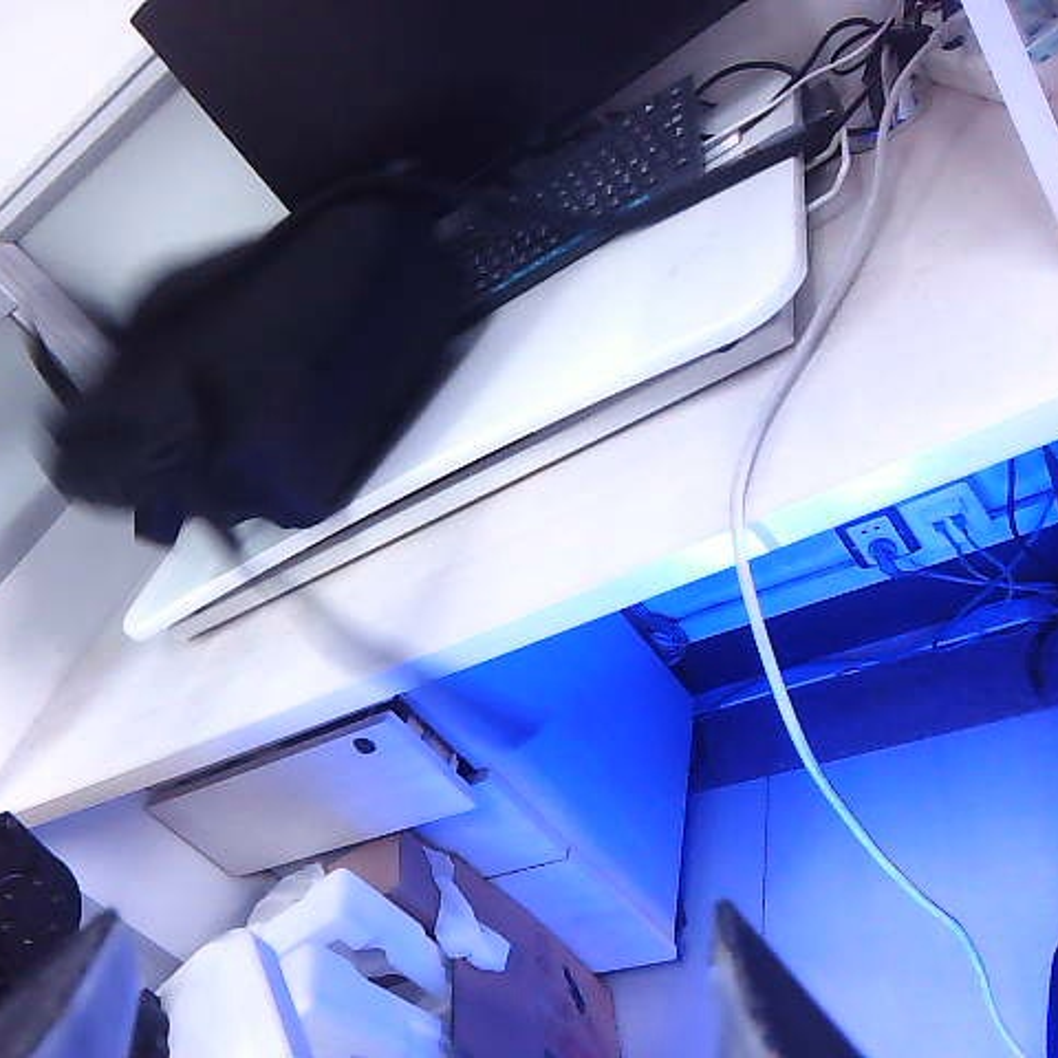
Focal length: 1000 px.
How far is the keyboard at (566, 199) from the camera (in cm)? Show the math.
Real size ≈ 25.6 cm
Endpoints: (461, 262), (699, 120)
Apparent size = √((699 - 461)² + (262 - 120)²) = 277 px
Distance from the camera = focal length · real size / apparent size = 1000 · 25.6 / 277 = 92.4 cm
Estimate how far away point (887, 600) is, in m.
1.42
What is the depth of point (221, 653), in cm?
92.4
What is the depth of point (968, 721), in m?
1.28
